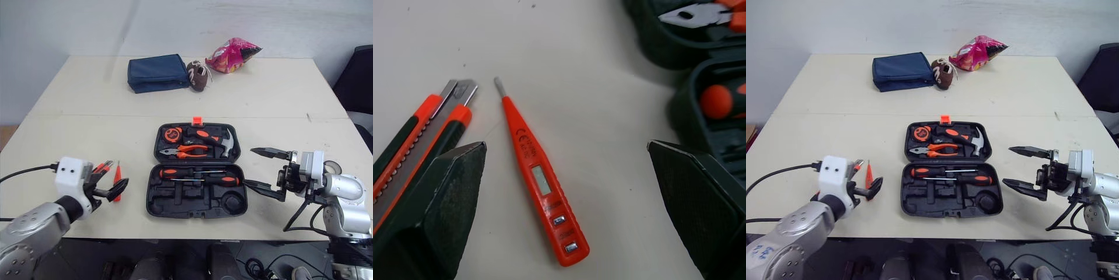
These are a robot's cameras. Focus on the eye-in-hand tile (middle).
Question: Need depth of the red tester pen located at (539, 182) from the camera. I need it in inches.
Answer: 5.3in.

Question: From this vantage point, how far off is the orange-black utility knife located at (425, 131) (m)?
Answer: 0.150m.

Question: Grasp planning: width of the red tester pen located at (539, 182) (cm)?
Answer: 1.8cm.

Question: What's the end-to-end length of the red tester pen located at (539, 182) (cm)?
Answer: 11.1cm.

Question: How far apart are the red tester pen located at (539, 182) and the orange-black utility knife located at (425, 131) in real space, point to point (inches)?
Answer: 3.3in.

